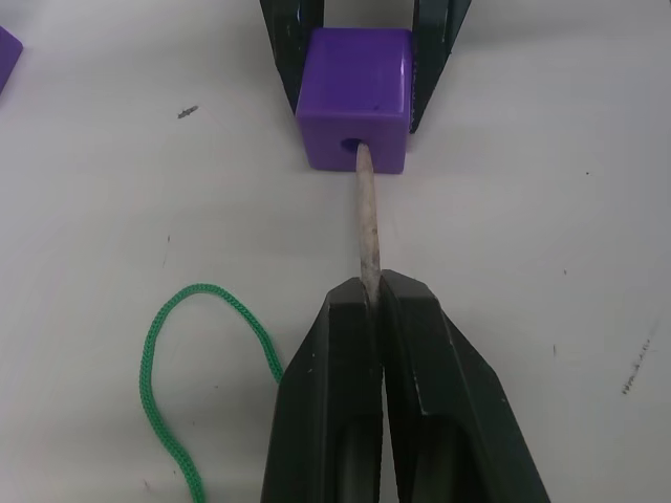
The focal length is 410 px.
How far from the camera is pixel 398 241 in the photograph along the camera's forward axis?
12.0 centimetres

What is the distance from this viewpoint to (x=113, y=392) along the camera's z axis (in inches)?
4.47

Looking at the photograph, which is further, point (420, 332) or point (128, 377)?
point (128, 377)

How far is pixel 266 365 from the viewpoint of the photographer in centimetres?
11.1

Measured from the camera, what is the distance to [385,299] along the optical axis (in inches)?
3.24

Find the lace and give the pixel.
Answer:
(149, 394)

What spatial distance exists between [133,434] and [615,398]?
0.124 meters

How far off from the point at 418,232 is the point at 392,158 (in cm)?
2.3

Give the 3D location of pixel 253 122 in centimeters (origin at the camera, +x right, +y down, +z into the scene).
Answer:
(-2.6, -4.3, 13.8)

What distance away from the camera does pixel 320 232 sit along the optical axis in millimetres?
122

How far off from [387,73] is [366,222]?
4.1cm

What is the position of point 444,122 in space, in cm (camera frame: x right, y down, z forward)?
(3.6, -4.1, 13.3)

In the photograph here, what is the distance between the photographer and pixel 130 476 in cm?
10.5

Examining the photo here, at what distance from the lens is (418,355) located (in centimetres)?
6.5

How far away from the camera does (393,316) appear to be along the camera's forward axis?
7.4cm

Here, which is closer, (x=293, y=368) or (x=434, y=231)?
(x=293, y=368)

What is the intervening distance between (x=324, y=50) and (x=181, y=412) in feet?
0.350

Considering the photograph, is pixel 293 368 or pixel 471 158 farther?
pixel 471 158
